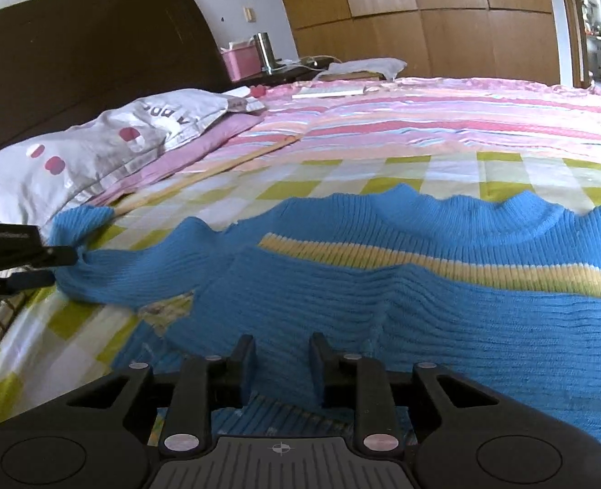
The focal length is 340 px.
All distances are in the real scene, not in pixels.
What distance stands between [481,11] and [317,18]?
39.72 inches

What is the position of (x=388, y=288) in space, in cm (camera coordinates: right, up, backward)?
(4.6, -2.2, -17.1)

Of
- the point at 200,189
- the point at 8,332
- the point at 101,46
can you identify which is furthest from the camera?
the point at 101,46

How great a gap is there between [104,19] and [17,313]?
1013mm

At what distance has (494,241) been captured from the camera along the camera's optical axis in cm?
19.8

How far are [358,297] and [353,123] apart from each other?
496 millimetres

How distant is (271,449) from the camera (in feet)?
0.18

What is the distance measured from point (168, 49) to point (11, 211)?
921mm

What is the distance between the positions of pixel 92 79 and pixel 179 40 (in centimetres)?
41.3

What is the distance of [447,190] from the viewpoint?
29.0 centimetres

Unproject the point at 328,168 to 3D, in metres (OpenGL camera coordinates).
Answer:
(0.034, 0.092, -0.408)

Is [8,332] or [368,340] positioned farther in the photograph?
[8,332]

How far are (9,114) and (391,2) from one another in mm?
1938

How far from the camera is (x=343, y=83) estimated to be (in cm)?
102.6

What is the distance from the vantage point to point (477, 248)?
0.649ft

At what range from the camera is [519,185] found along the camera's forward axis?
269 millimetres

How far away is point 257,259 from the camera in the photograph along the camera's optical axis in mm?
232

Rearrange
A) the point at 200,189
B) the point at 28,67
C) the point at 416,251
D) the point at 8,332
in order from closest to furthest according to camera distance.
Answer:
the point at 416,251
the point at 8,332
the point at 200,189
the point at 28,67

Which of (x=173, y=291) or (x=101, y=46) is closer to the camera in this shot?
(x=173, y=291)

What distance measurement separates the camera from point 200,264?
0.803 ft

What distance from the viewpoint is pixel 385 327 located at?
0.505 feet

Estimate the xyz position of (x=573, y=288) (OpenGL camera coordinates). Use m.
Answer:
(0.155, -0.022, -0.146)

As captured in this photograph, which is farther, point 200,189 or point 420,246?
point 200,189
